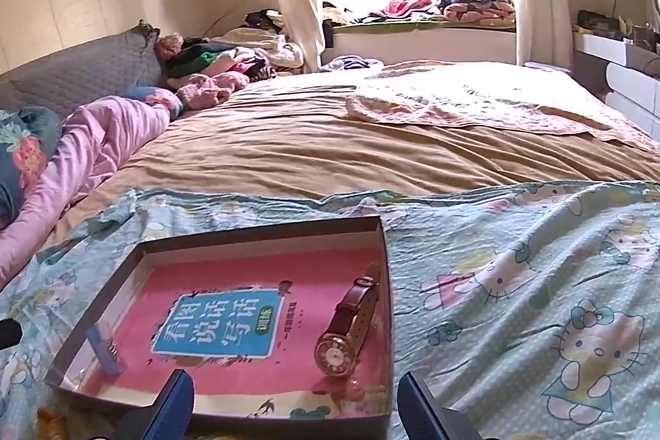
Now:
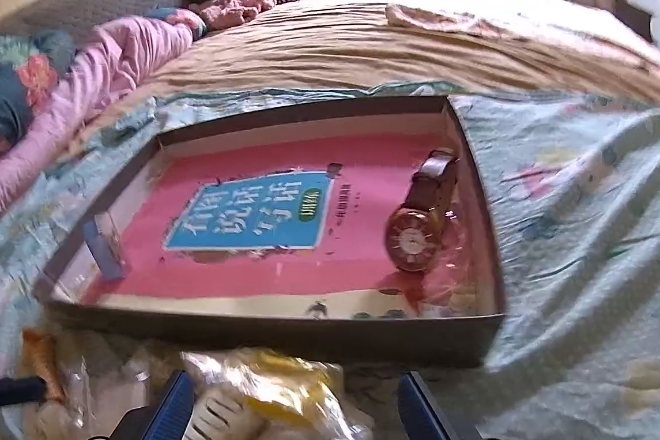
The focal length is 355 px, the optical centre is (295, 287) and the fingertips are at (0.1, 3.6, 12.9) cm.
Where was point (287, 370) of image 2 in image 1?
out of view
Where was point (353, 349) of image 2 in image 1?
[291, 436]
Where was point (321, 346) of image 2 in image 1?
[269, 434]
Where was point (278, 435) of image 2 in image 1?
out of view
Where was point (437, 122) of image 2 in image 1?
[373, 238]
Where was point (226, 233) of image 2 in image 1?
[200, 342]
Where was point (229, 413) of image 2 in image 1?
out of view
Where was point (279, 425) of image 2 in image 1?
out of view
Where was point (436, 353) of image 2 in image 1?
[349, 437]
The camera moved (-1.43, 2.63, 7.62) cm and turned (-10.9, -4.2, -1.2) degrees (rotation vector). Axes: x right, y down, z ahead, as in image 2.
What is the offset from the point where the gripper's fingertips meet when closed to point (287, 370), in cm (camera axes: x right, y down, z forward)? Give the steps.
Match in image 1: out of view, so can't triangulate
Depth by eye ≈ 14.2 cm
Right of the camera = (x − centre x) × depth ÷ focal length = (287 − 295) × 14.2 ÷ 355 = -0.3 cm
Down from the camera = (y − centre y) × depth ÷ focal length = (370 − 287) × 14.2 ÷ 355 = 3.3 cm
From the fingertips = (right, down, depth) − fingertips = (-0.3, 3.3, 14.2) − (0.1, 3.6, 12.9) = (-0.4, -0.3, 1.3) cm
Between the fingers? maybe
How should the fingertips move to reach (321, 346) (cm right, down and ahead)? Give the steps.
Match in image 1: (269, 434)
Lens distortion: too large to triangulate
Depth by eye ≈ 15.6 cm
Right of the camera = (x − centre x) × depth ÷ focal length = (321 − 295) × 15.6 ÷ 355 = 1.1 cm
Down from the camera = (y − centre y) × depth ÷ focal length = (346 − 287) × 15.6 ÷ 355 = 2.6 cm
From the fingertips = (right, down, depth) − fingertips = (1.1, 2.6, 15.6) − (0.1, 3.6, 12.9) = (1.0, -1.0, 2.7) cm
Between the fingers? no
